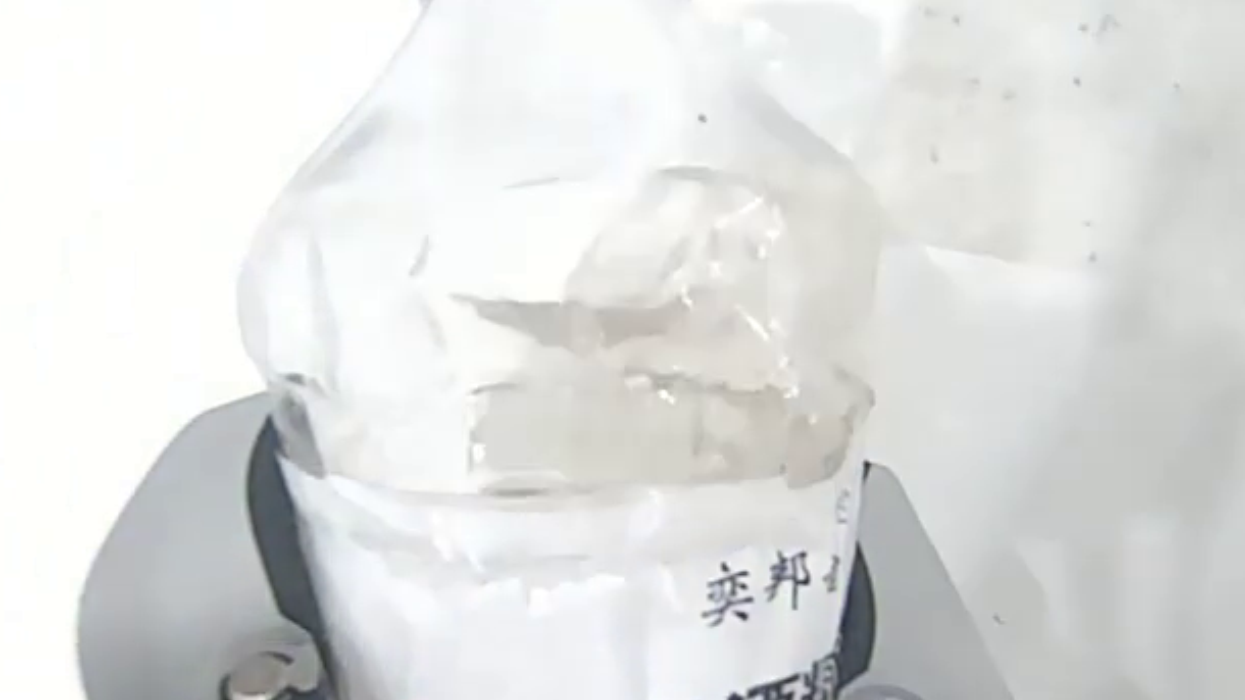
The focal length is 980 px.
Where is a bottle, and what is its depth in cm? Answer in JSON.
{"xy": [556, 311], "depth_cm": 7.9}
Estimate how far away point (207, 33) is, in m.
0.19
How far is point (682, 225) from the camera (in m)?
0.08
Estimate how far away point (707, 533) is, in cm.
8.3
